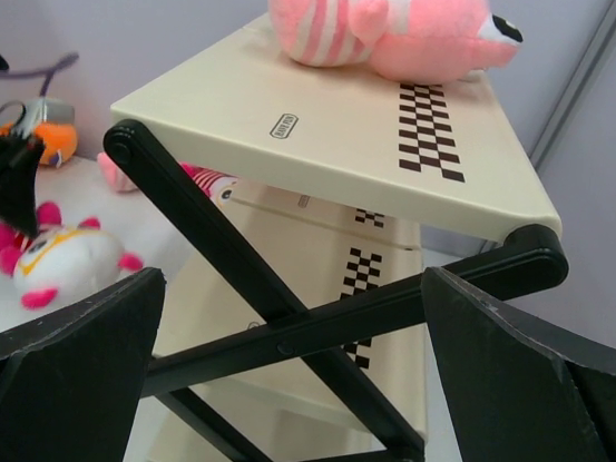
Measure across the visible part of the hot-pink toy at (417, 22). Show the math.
Physical size ≈ 17.5 cm
Endpoints: (270, 21), (510, 24)
Size in pixels = sqrt((510 - 270)^2 + (24 - 21)^2) = 240 px
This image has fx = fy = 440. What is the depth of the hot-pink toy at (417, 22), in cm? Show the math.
Depth = focal length * physical size / size in pixels = 440 * 17.5 / 240 = 32.1 cm
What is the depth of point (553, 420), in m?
0.074
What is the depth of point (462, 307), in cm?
11.4
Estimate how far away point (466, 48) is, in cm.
31.3
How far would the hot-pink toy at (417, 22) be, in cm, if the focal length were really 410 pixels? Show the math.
Depth = focal length * physical size / size in pixels = 410 * 17.5 / 240 = 29.9 cm
